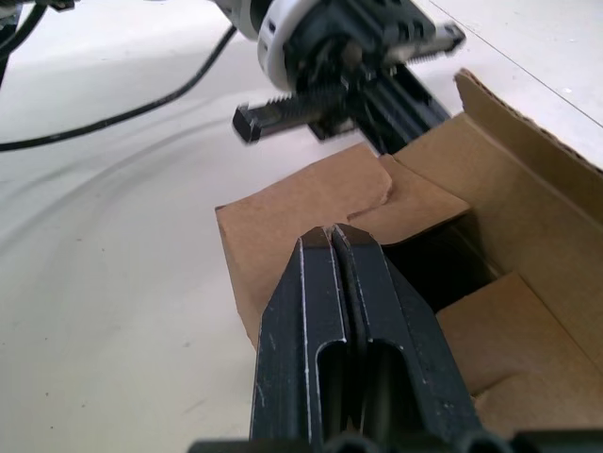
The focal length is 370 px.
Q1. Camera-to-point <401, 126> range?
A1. It's 14.5 centimetres away.

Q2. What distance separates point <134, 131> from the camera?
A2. Somewhere near 23.2 centimetres.

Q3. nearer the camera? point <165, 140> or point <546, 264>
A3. Pretty sure it's point <546, 264>.

